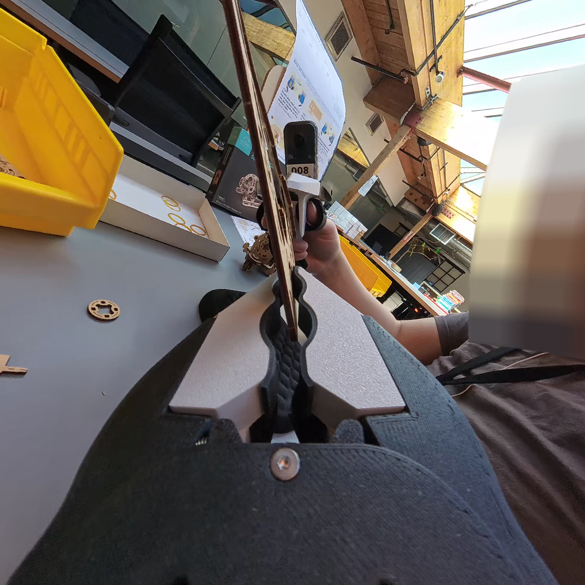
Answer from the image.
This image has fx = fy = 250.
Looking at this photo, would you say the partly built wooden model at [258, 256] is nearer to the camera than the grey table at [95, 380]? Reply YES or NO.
NO
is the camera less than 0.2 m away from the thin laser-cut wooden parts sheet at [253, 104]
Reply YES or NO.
YES
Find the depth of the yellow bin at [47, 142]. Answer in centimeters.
26.9 cm
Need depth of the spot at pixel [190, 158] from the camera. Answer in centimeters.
142.9 cm
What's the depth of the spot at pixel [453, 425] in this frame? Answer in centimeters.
6.0 cm
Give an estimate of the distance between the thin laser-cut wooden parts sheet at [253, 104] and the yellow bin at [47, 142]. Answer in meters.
0.338 m
